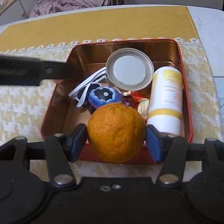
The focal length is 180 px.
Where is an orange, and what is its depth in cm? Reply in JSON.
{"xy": [116, 132], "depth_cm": 12.2}
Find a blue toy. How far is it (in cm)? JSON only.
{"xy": [105, 97], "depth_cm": 23.5}
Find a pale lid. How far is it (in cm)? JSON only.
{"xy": [129, 69], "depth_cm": 28.1}
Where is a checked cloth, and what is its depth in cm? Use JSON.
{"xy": [24, 114], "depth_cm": 31.1}
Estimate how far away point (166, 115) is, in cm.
20.4
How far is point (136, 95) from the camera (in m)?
0.261
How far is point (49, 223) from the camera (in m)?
0.036
